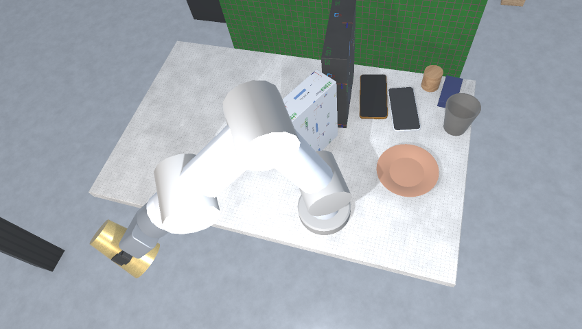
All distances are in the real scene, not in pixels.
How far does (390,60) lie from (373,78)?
508 mm

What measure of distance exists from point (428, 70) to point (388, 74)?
0.403 ft

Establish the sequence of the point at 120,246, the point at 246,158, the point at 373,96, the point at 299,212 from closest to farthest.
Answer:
the point at 246,158 → the point at 120,246 → the point at 299,212 → the point at 373,96

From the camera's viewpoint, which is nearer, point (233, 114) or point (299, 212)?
point (233, 114)

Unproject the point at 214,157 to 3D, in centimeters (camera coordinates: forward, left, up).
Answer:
(61.8, 11.9, 1.1)

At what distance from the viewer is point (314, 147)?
101.9 cm

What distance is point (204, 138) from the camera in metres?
1.13

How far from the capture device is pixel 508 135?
2.06 m

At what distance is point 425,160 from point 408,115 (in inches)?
5.79

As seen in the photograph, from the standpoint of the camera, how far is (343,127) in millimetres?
1089

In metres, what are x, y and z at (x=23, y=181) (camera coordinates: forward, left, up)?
(2.273, 1.526, -0.096)

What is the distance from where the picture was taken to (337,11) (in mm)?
946

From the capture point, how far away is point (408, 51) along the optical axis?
5.052ft

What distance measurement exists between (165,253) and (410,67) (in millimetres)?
1420

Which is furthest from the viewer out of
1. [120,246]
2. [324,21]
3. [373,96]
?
[324,21]

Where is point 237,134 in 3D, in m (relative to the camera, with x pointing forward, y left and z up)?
(0.582, 0.079, 0.044)

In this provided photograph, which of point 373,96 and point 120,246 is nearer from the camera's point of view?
point 120,246

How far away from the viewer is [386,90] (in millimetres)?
1132

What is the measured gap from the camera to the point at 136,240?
708mm

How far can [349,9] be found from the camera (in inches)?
37.18

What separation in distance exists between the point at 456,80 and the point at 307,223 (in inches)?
23.07

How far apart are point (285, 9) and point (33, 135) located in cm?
184.7
